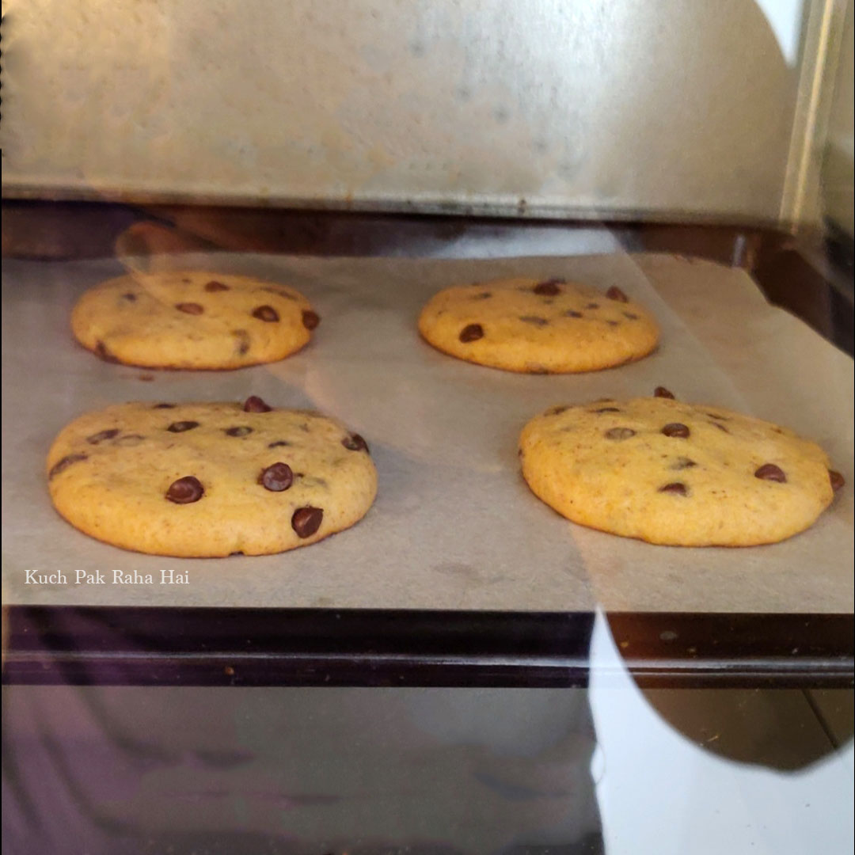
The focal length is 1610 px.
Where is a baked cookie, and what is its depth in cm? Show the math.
Pixel: (209, 477)
Edges: (47, 472), (375, 480)
Size in pixels = sqrt((375 - 47)^2 + (480 - 472)^2) = 328 px
Physical size: about 8.4 cm
Depth = focal length * physical size / size in pixels = 1610 * 8.4 / 328 = 41.2 cm
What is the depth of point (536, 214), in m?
0.41
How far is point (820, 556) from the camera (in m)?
0.40
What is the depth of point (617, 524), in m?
0.41
